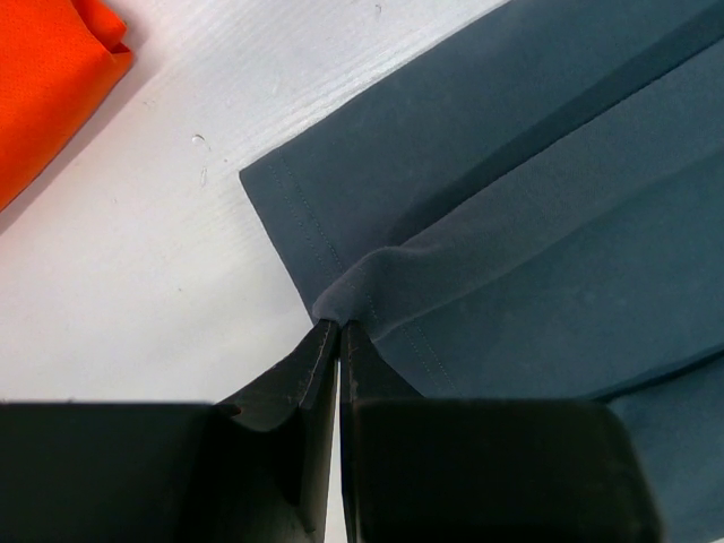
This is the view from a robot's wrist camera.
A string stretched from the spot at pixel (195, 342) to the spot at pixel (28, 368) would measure 10.3 centimeters.
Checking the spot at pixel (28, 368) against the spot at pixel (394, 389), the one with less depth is the spot at pixel (394, 389).
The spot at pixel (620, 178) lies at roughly 17.1 centimeters from the camera.
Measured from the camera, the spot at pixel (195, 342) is 22.3 centimeters away.
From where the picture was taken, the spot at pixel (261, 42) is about 18.0 centimeters away.
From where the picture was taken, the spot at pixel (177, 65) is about 18.7 centimeters away.
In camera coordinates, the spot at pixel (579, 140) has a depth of 17.1 centimeters.
